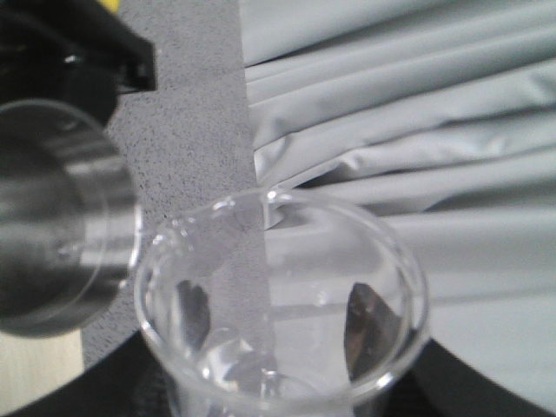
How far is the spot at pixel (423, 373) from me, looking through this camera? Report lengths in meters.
0.073 m
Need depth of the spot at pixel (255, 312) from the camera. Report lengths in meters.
0.109 m
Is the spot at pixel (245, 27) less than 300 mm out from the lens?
no
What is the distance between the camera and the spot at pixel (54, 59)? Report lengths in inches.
4.3 in
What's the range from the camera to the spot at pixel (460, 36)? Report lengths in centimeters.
48.8 cm
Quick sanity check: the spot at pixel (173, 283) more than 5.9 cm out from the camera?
yes
